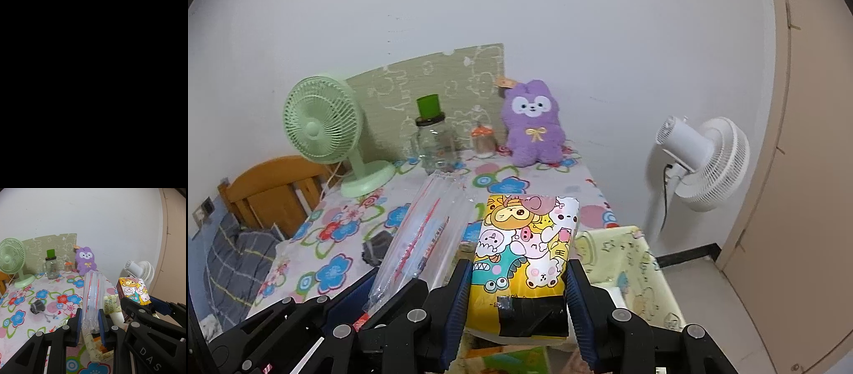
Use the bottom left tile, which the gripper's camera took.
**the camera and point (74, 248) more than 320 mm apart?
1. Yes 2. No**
1

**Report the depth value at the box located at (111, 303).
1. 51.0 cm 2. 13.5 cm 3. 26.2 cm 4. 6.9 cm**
3

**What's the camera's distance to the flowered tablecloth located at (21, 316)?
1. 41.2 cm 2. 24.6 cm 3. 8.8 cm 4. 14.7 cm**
2

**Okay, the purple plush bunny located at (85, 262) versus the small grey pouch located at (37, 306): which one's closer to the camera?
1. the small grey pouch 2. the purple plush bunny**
1

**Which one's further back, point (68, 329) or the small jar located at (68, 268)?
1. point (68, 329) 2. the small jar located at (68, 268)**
2

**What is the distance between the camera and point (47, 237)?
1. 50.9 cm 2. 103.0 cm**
1

